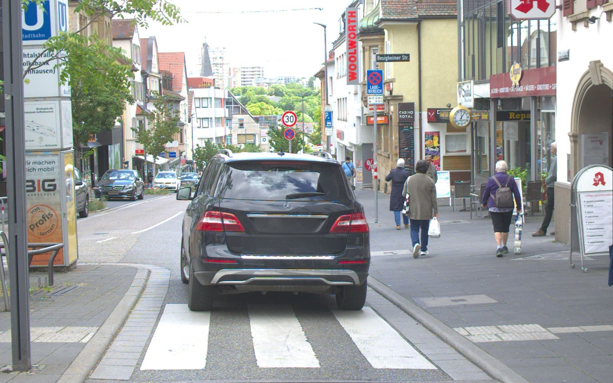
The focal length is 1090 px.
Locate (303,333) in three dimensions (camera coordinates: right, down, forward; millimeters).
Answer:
(-9, 1377, 10385)

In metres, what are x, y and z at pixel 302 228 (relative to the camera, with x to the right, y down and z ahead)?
(-0.02, 0.41, 10.95)

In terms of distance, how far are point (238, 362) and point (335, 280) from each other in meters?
2.26

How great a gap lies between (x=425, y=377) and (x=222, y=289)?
10.2 ft

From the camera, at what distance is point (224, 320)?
37.4 feet

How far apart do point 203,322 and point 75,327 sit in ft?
4.25

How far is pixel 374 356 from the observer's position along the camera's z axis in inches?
366

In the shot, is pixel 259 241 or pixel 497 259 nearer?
pixel 259 241

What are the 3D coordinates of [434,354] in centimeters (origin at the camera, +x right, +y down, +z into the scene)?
(111, 142, 935)

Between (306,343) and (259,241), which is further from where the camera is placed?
(259,241)

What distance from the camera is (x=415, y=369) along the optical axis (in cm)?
869

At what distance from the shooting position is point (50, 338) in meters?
9.84

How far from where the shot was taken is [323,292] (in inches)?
440

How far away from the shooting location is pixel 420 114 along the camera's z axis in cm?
4523

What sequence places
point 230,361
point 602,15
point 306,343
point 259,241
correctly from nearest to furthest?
point 230,361 < point 306,343 < point 259,241 < point 602,15

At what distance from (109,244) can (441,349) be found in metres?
14.0

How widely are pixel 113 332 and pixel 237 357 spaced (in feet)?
5.24

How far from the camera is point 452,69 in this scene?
149 feet

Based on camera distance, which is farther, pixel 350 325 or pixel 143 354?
pixel 350 325

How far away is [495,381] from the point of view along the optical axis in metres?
8.19

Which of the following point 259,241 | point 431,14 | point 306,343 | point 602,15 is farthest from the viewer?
point 431,14

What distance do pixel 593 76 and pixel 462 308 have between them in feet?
22.3

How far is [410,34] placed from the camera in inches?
1786
